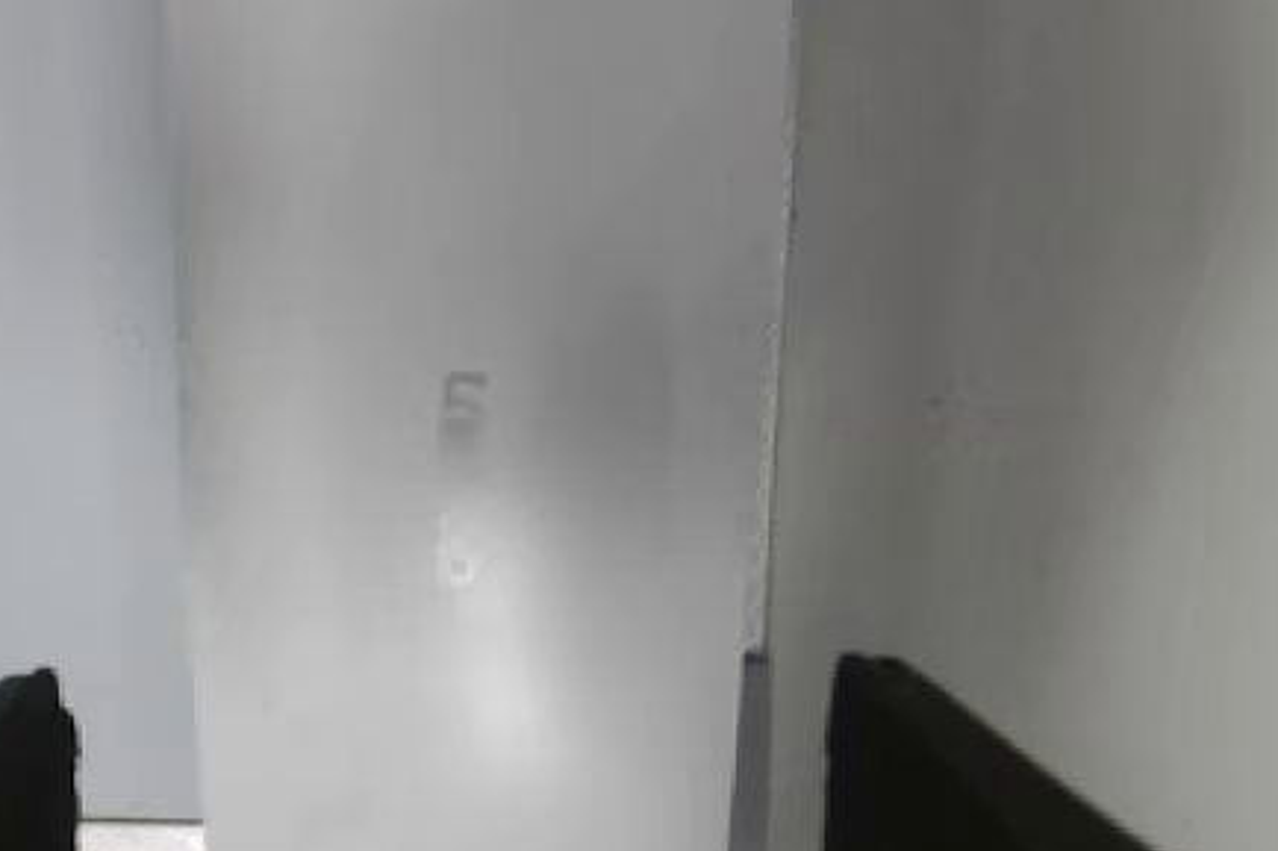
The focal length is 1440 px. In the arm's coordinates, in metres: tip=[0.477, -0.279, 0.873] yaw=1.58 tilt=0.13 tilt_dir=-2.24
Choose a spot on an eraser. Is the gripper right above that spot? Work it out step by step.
Eraser: at (466, 396)
Where the gripper would land: (471, 579)
Error right in the picture ~ -0.001 m
Error up in the picture ~ 0.021 m
Picture right, in the arm's axes = (cos(yaw), sin(yaw)) = (cos(1.58), sin(1.58)) = (-0.009, 1.000)
Picture up, in the arm's axes = (-sin(yaw), cos(yaw)) = (-1.000, -0.009)
Move = error right * picture right + error up * picture up = -0.001 * (-0.009, 1.000) + 0.021 * (-1.000, -0.009) = (-0.021, -0.001) m
Goal = tip + move = (0.477, -0.279) + (-0.021, -0.001) = (0.456, -0.280) m
Length of the move = sqrt((-0.021)**2 + (-0.001)**2) = 0.021 m
Lined up (within 0.02 m)? 0.021 >= 0.02, so no
